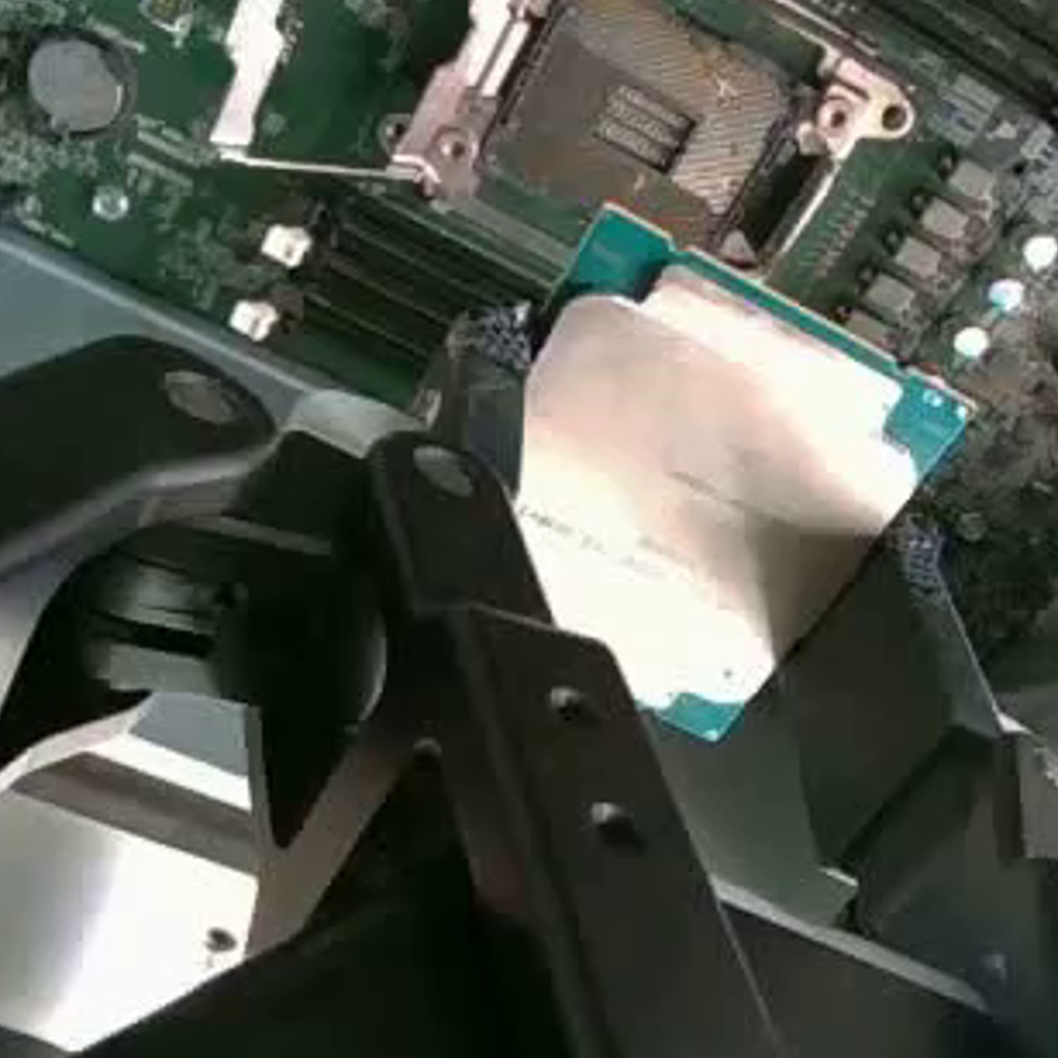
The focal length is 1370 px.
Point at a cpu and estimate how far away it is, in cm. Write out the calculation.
Position in the image: (732, 466)
Edges: (536, 366), (837, 592)
Span in the image = √((837 - 536)² + (592 - 366)²) = 376 px
Actual span ≈ 4.3 cm
Distance from the camera = focal length × actual span / span in the image = 1370 × 4.3 / 376 = 15.7 cm
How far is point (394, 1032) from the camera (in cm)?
6.9
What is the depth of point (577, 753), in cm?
8.4
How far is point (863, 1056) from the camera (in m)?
0.084
